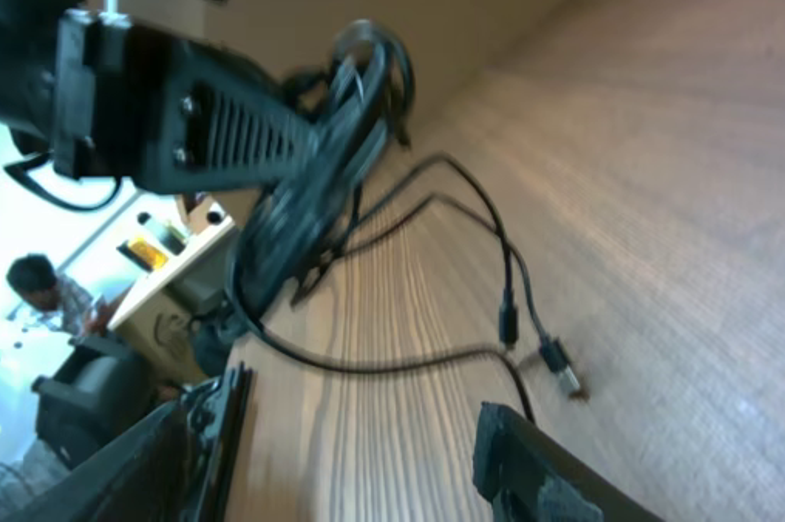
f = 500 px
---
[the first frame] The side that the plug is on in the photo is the right.
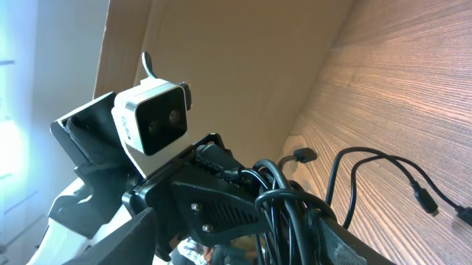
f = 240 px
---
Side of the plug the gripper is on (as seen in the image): left
